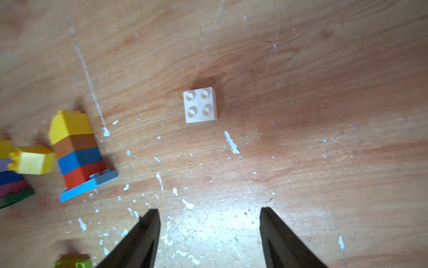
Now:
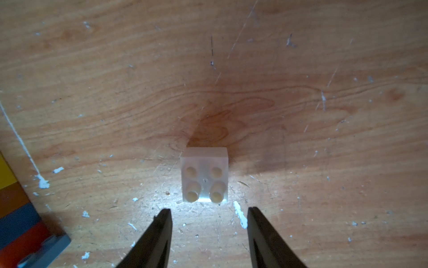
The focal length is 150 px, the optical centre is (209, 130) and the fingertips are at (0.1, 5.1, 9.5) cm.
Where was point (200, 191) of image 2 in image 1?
[196, 112]
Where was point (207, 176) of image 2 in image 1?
[200, 101]
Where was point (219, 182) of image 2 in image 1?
[207, 105]
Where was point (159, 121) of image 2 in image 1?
[173, 80]
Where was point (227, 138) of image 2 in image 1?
[215, 84]
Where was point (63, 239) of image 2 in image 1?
[113, 171]
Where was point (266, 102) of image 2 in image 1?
[237, 56]
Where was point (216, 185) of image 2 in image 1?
[206, 107]
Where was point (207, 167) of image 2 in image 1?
[199, 95]
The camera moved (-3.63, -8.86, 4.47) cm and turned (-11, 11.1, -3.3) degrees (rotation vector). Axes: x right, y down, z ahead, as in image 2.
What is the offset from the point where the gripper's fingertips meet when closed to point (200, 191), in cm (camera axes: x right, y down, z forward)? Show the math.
Same point in image 1: (196, 112)
Lens distortion: small
Corrected for the turn = (196, 112) rotated by (11, -11.1, 3.3) degrees = (167, 79)
Shift in y = 79 - 191 = -112 px
Pixels from centre = 79 - 130 = -51 px
Depth = (focal length × move down - pixels from centre × move ahead) / shift = (150 × (-8.86) - (-51) × 4.47) / (-112) = (-1329 - (-227.97)) / (-112) = -1101.03 / (-112) = 9.8 cm
Right of the camera ≈ -0.5 cm
Down from the camera ≈ 3.7 cm
Offset = (right, down, depth) - fingertips = (-0.5, 3.7, 9.8) - (0.1, 5.1, 9.5) = (-0.6, -1.4, 0.3) cm
Between the fingers? maybe
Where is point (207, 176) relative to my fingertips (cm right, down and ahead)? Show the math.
Same point in image 1: (200, 101)
Lens distortion: small
Corrected for the turn = (200, 101) rotated by (11, -11.1, 3.3) degrees = (171, 67)
Shift in y = 67 - 176 = -109 px
Pixels from centre = 67 - 130 = -63 px
Depth = (focal length × move down - pixels from centre × move ahead) / shift = (150 × (-8.86) - (-63) × 4.47) / (-109) = (-1329 - (-281.61)) / (-109) = -1047.39 / (-109) = 9.6 cm
Right of the camera ≈ -0.1 cm
Down from the camera ≈ 2.7 cm
Offset = (right, down, depth) - fingertips = (-0.1, 2.7, 9.6) - (0.1, 5.1, 9.5) = (-0.2, -2.4, 0.1) cm
Between the fingers? no
